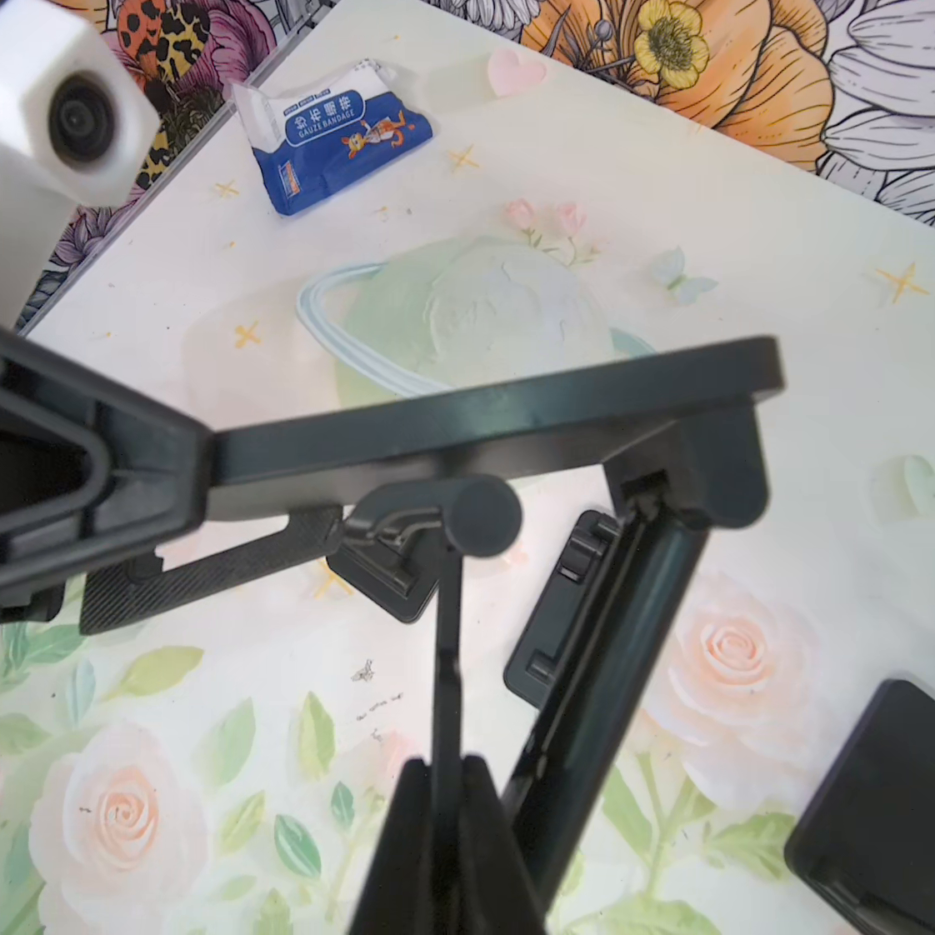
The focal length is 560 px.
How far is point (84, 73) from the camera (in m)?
0.131
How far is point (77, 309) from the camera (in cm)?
43.8
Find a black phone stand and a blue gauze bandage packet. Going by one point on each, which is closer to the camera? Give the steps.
Black phone stand: pixel (487, 425), depth ≈ 8.6 cm
Blue gauze bandage packet: pixel (340, 137), depth ≈ 43.6 cm
Comparison: 8.6 < 43.6
Closer: black phone stand
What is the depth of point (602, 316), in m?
0.398
